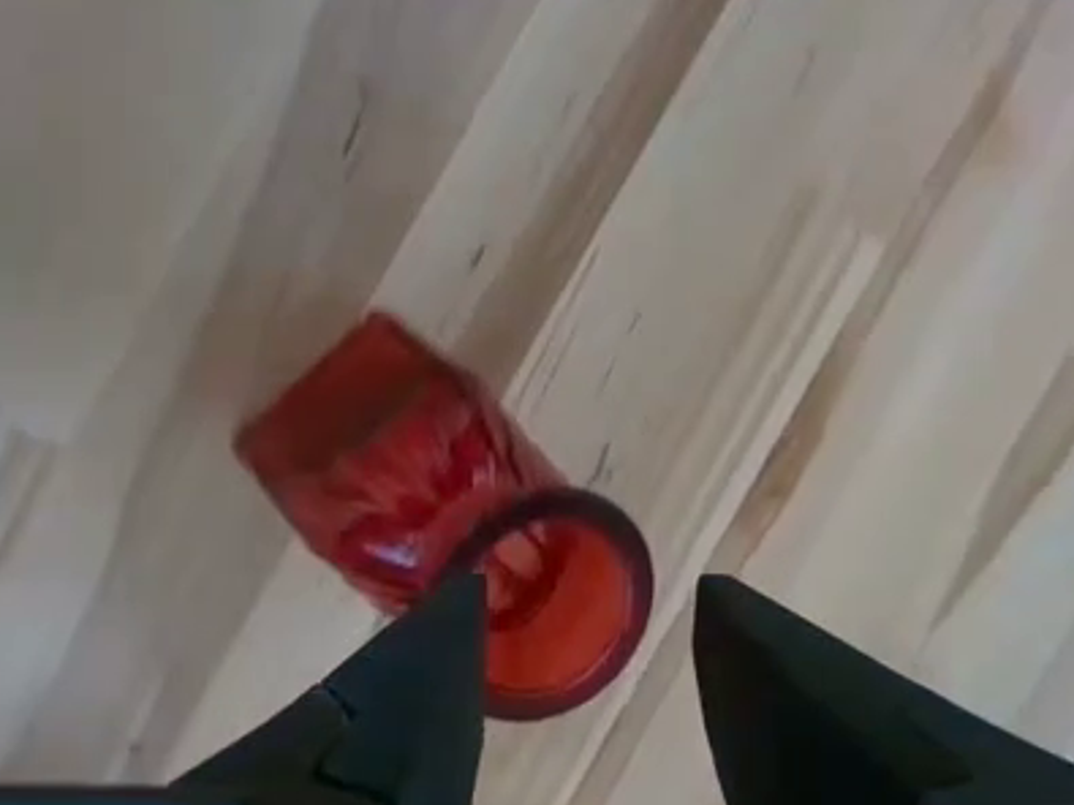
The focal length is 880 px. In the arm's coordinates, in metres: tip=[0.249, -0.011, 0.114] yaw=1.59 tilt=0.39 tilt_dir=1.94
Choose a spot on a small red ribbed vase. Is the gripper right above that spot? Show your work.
Small red ribbed vase: at (422, 496)
Going straight down, the gripper lands at: (384, 436)
Error right in the image ≈ -0.010 m (measured in the arm's xy plane; from this camera angle, the point appears right of the landing spot)
Error up in the image ≈ 0.004 m
Image right, in the arm's axes = (cos(yaw), sin(yaw)) = (cos(1.59), sin(1.59)) = (-0.019, 1.000)
Image up, in the arm's axes = (-sin(yaw), cos(yaw)) = (-1.000, -0.019)
Move = error right * image right + error up * image up = -0.010 * (-0.019, 1.000) + 0.004 * (-1.000, -0.019) = (-0.004, -0.010) m
Target = tip + move = (0.249, -0.011) + (-0.004, -0.010) = (0.245, -0.021) m
Distance to move = sqrt((-0.004)^2 + (-0.010)^2) = 0.011 m
Lined up (within 0.02 m)? 0.011 < 0.02, so yes
